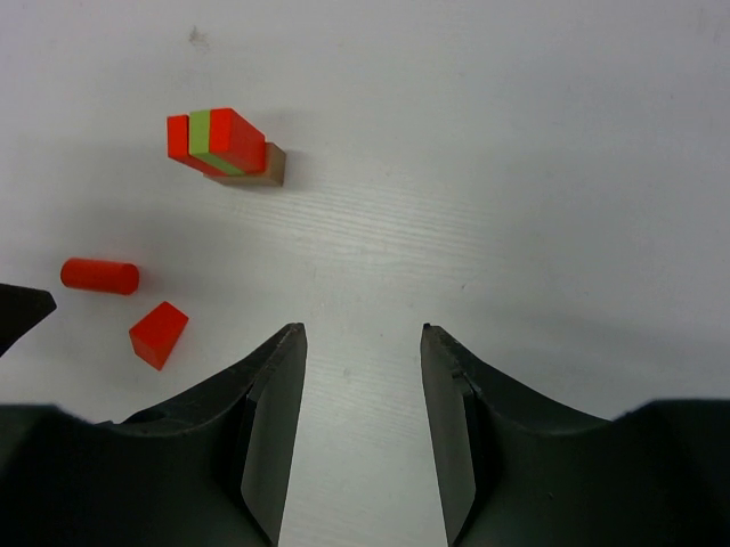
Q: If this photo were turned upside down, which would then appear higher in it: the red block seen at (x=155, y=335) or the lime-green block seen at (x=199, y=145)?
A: The red block.
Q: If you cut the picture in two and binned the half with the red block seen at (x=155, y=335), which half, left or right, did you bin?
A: Left.
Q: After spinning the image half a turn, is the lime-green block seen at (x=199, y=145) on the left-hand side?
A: No.
